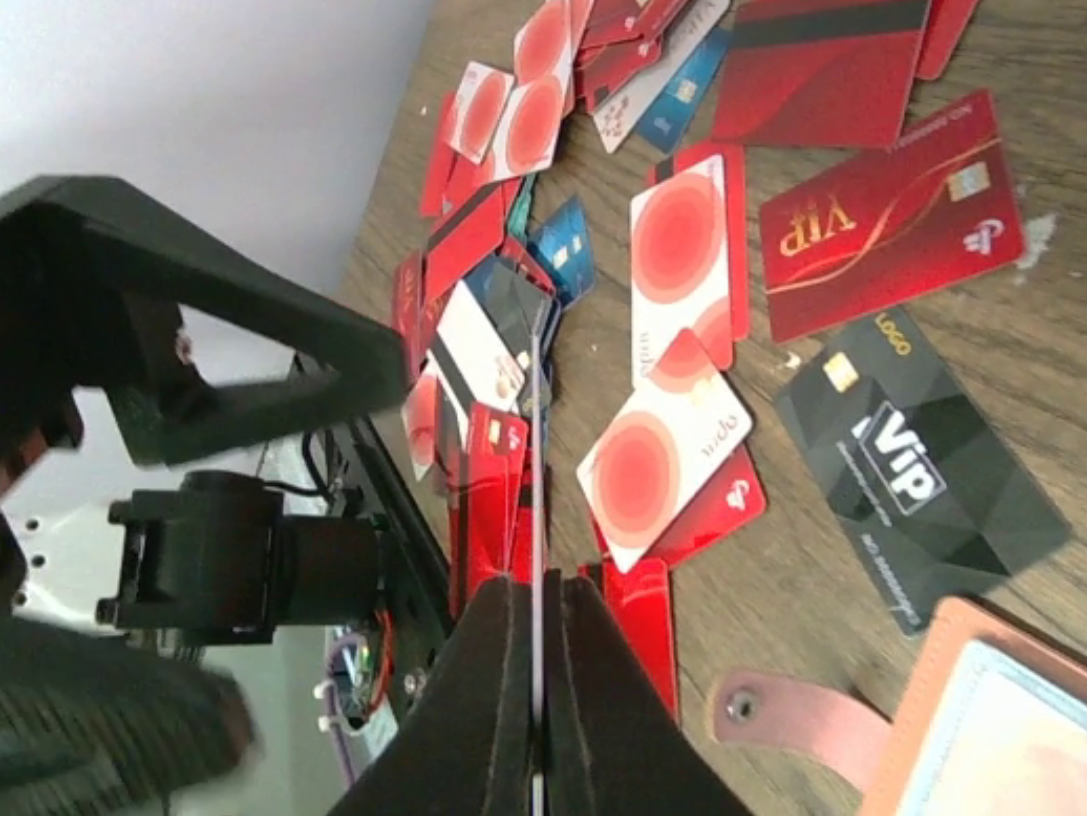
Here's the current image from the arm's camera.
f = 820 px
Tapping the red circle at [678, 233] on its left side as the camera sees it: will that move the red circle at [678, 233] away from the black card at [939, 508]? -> No.
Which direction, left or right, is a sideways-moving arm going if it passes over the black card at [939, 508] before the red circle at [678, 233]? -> Left.
